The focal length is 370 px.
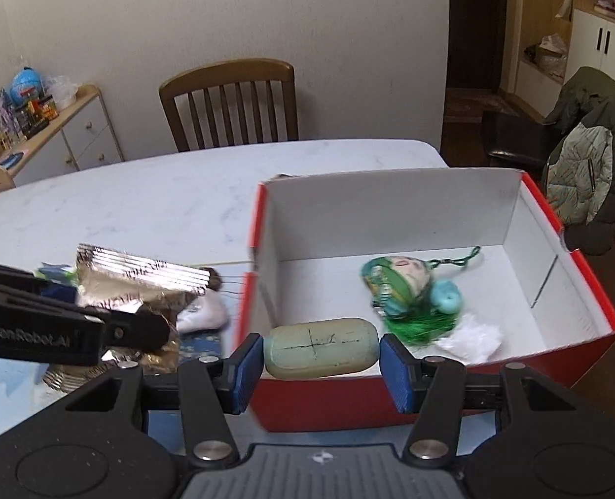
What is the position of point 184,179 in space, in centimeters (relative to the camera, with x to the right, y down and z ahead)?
(-20.9, -12.0, 59.5)

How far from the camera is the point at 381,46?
110.9 centimetres

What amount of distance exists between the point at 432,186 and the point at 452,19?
8.933 feet

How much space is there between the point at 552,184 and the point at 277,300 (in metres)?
1.140

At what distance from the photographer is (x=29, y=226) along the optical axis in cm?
56.3

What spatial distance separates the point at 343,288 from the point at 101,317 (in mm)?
278

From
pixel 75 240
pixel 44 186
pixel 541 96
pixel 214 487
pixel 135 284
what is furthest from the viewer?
pixel 541 96

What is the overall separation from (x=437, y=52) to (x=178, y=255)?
1.153 meters

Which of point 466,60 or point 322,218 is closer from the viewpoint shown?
point 322,218

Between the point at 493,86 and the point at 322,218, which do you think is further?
the point at 493,86

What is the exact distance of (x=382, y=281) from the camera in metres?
0.346

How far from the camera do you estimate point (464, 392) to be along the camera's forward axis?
0.268 feet

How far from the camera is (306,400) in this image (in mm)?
226

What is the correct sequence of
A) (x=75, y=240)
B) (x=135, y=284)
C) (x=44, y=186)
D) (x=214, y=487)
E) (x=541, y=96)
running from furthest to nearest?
(x=541, y=96), (x=44, y=186), (x=75, y=240), (x=135, y=284), (x=214, y=487)

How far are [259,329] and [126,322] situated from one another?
128 mm

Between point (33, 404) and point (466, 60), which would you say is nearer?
point (33, 404)

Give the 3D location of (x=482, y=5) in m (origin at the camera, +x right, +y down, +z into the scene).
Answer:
(1.331, -1.904, 2.153)

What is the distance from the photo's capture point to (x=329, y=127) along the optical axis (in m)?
1.329

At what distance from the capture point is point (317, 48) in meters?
1.116

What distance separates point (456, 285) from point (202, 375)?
344 mm

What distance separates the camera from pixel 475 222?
38.6cm

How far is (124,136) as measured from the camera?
1.292 m

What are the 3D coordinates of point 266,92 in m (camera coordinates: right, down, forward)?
(-0.139, -0.518, 1.136)
